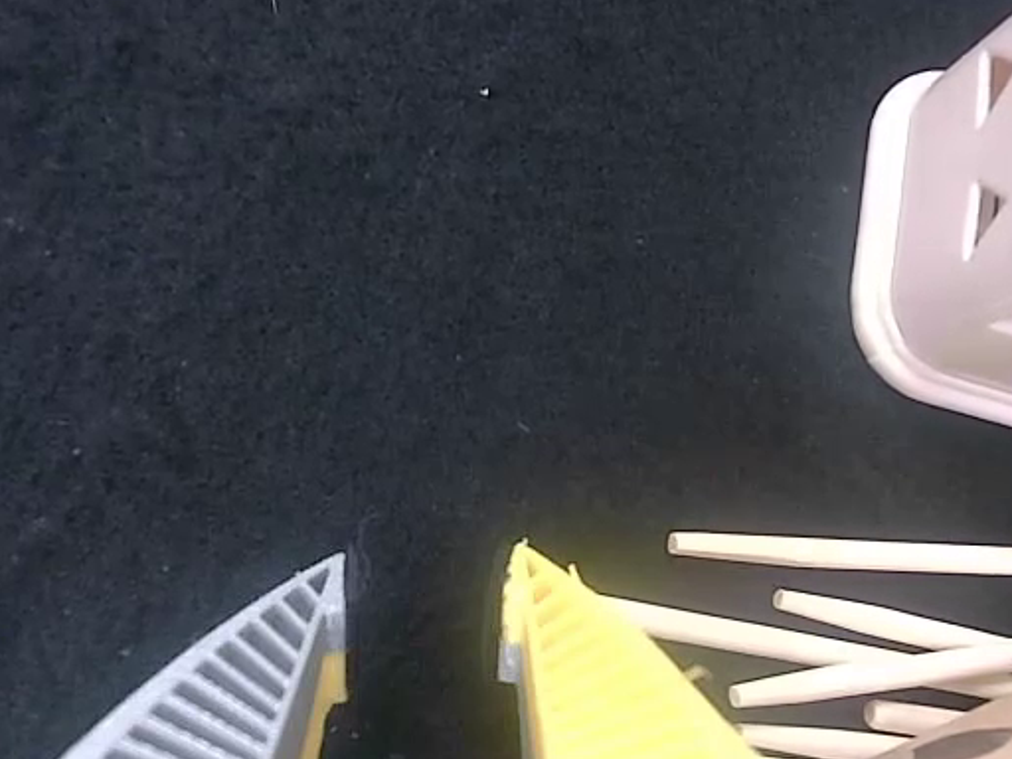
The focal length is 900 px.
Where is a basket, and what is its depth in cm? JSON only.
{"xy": [997, 252], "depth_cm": 13.9}
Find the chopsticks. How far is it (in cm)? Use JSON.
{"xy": [868, 625], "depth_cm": 16.5}
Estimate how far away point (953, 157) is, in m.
0.155
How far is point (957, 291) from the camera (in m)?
0.150
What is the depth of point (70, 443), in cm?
14.5
